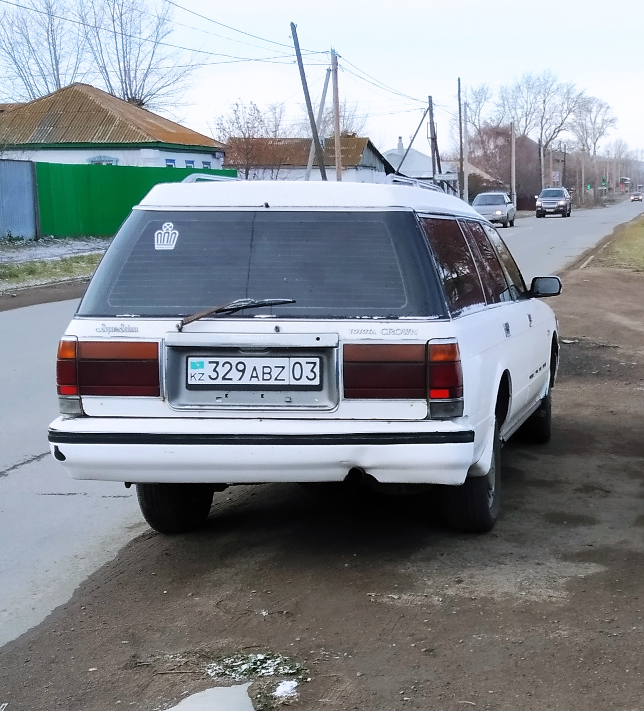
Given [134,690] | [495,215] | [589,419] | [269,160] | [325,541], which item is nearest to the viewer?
[134,690]

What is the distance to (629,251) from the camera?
24.5m

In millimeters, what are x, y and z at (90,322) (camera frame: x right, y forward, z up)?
(-970, 4223, 138)

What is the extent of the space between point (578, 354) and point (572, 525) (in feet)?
19.2

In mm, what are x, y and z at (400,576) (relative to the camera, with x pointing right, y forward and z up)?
(335, 4293, -943)

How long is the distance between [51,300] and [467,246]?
14.1 metres

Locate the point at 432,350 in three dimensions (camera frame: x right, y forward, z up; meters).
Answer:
(0.44, 4.04, 0.02)

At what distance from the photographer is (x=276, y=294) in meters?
4.18

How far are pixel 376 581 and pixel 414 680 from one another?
3.15ft

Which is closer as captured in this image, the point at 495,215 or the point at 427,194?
the point at 427,194

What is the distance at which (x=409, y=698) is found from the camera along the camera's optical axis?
10.4 ft

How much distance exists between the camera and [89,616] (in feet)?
13.2

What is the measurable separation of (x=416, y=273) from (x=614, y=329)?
866 centimetres

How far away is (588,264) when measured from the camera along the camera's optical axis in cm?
2152

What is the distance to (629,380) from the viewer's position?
9242mm

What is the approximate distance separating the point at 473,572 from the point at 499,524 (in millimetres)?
789

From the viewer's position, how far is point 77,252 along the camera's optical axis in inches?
1061

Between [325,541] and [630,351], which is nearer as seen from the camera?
[325,541]

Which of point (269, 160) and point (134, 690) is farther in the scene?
point (269, 160)

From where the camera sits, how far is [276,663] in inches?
136

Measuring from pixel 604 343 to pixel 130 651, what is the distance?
28.2 ft

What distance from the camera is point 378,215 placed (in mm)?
4277

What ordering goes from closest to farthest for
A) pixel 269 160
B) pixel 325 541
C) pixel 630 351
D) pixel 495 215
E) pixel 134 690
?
pixel 134 690 < pixel 325 541 < pixel 630 351 < pixel 495 215 < pixel 269 160
